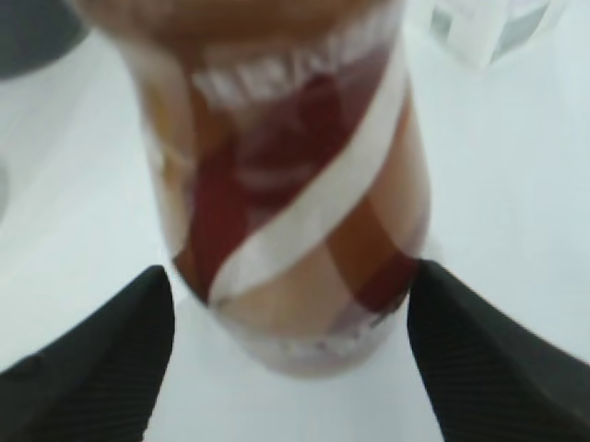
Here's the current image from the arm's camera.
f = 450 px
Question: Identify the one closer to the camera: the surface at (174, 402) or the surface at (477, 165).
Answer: the surface at (174, 402)

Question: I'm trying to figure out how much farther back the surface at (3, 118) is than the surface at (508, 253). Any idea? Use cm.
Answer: 4.3 cm

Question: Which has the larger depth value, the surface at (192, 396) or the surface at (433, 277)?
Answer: the surface at (192, 396)

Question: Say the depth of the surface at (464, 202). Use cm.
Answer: 15.2 cm

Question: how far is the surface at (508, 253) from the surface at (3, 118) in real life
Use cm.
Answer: 19.6 cm

